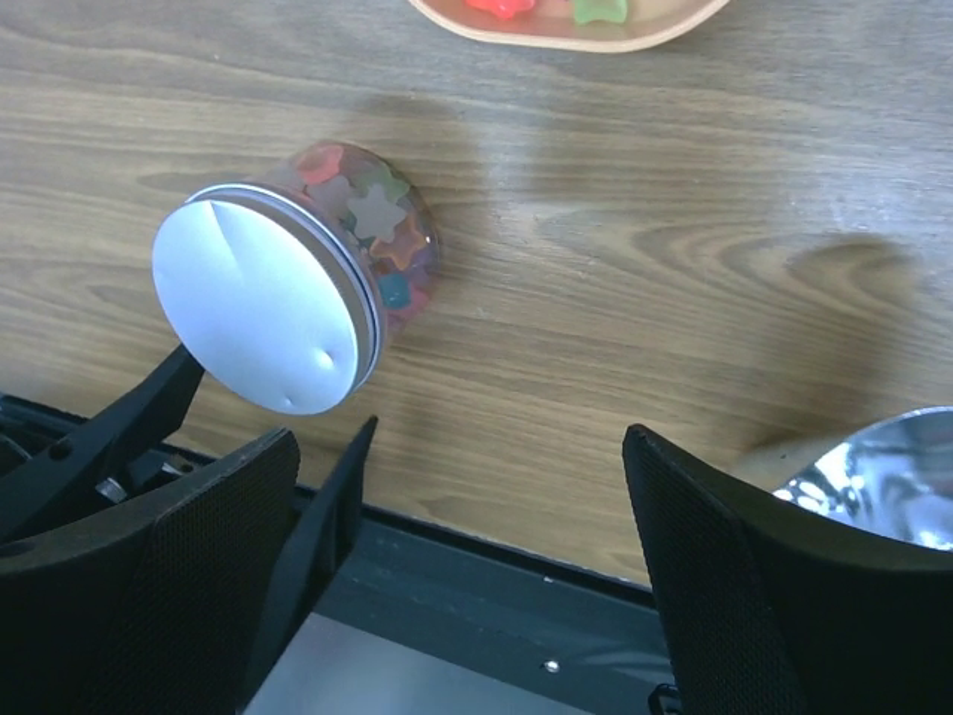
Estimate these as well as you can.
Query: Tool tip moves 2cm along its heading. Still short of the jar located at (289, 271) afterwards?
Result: Yes.
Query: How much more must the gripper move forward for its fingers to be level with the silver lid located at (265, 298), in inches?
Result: Close to 2.2in.
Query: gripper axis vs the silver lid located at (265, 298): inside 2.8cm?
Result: No.
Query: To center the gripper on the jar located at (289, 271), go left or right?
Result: It's left for the jar located at (289, 271).
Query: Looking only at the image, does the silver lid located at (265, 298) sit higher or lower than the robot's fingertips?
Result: The silver lid located at (265, 298) is higher in the image.
